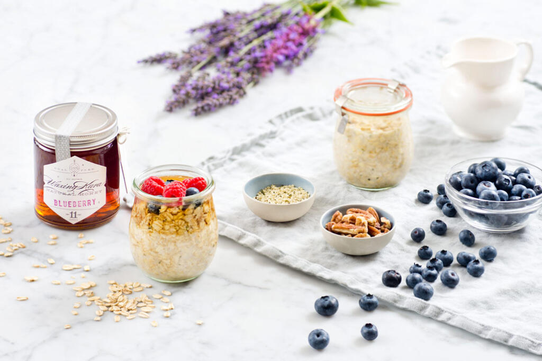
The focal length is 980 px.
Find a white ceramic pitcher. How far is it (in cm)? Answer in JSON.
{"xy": [484, 86], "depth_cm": 99.3}
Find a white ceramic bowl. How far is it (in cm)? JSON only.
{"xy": [356, 242], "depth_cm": 81.6}
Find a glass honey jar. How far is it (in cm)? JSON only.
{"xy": [75, 165], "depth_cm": 81.8}
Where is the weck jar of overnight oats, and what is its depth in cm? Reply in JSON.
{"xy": [173, 222], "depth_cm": 76.6}
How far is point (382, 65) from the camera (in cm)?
119.9
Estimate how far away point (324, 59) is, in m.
1.218
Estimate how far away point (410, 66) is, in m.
1.180
